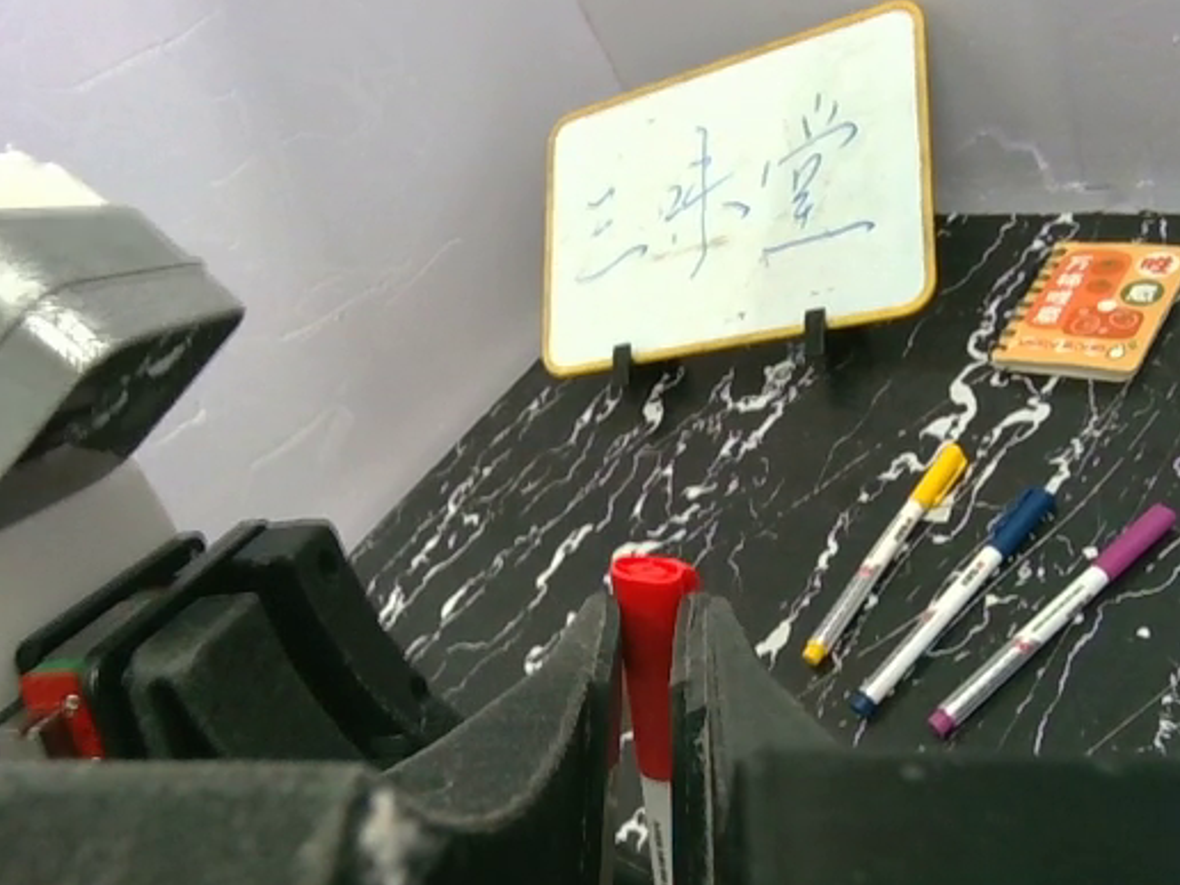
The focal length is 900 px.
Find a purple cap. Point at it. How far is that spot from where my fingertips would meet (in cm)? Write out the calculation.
Where the fingertips would meet: at (656, 613), depth ≈ 14.9 cm
Purple cap: at (1153, 524), depth ≈ 38.7 cm
Forward = object depth − fingertip depth = 38.7 − 14.9 = 23.8 cm
Right of the fingertips ≈ 20.2 cm
Down from the fingertips ≈ -1.1 cm
Total distance = √(forward² + right² + down²) = √(23.8² + 20.2² + (-1.1)²) = 31.2 cm
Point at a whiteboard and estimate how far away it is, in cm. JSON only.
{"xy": [737, 195], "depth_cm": 61.5}
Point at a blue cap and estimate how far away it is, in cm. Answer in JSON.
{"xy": [1032, 508], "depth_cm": 42.3}
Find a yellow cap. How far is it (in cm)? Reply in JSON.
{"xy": [950, 463], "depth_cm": 46.6}
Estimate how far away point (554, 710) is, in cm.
9.3
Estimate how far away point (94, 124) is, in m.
0.547
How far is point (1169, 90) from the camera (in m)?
0.514
